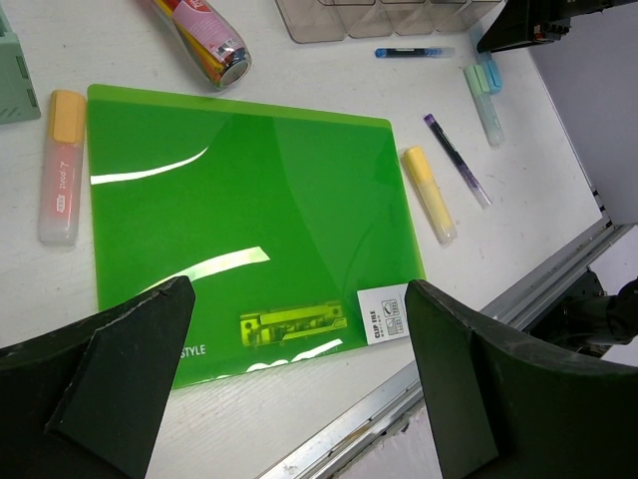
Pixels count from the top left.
> Along the gripper's forward direction, how far do the fingertips have left to the green folder?
(A) 175 millimeters (B) 97 millimeters
A
> How far must you still advance to be level with the purple pen?
(A) 317 millimeters (B) 592 millimeters
A
> Where along the depth axis is the orange highlighter at pixel (62, 165), counting from the camera?
(A) 283 millimeters (B) 136 millimeters
A
> Quick one: fingertip distance to the yellow highlighter at pixel (431, 195)?
(A) 342 millimeters (B) 489 millimeters (C) 700 millimeters
A
> Which way should the end effector shift to line up with the orange highlighter at pixel (62, 165), left or right?
(A) left (B) right
A
